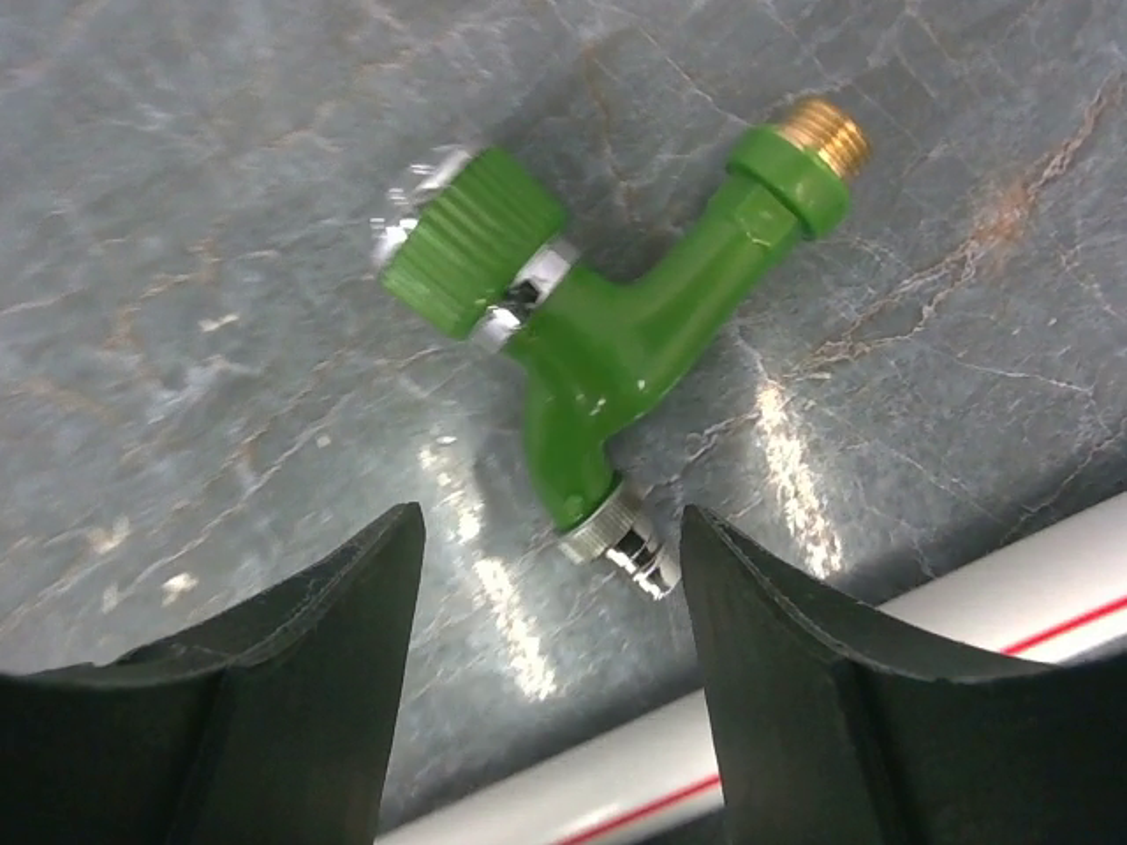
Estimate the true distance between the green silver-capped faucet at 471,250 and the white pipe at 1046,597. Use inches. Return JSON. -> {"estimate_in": 5.5}
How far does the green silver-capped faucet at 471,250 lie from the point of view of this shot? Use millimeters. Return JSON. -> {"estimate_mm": 134}
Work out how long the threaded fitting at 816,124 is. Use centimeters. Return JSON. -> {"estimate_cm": 1.8}
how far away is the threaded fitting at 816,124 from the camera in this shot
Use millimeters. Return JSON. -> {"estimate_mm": 137}
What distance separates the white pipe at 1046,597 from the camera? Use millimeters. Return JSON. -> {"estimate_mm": 144}
